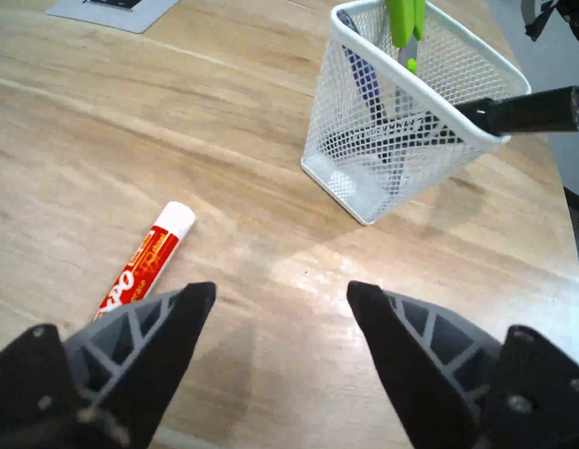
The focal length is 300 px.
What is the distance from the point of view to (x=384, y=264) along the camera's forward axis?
199 millimetres

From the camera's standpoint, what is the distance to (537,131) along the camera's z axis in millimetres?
89

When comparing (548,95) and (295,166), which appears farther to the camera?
(295,166)

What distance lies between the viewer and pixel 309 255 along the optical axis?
18.8cm

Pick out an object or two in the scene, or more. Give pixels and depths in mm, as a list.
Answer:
- glue stick (150, 262): 146 mm

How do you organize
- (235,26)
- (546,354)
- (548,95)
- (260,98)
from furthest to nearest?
(235,26) → (260,98) → (548,95) → (546,354)

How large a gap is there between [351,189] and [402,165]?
0.165 ft

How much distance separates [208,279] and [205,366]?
45 millimetres

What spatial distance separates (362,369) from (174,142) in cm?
18.9

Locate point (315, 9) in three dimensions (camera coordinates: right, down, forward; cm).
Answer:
(3.4, -26.9, 33.7)

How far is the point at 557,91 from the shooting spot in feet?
0.254

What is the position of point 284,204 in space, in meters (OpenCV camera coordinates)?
(-0.003, -0.013, 0.199)

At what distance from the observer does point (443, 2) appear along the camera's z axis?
0.494 m

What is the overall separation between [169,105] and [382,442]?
26.1 centimetres

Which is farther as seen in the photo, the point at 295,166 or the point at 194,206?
the point at 295,166

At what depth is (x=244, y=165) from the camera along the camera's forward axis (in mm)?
206

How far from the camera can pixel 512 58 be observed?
46.1 cm

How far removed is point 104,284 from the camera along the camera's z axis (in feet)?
0.492
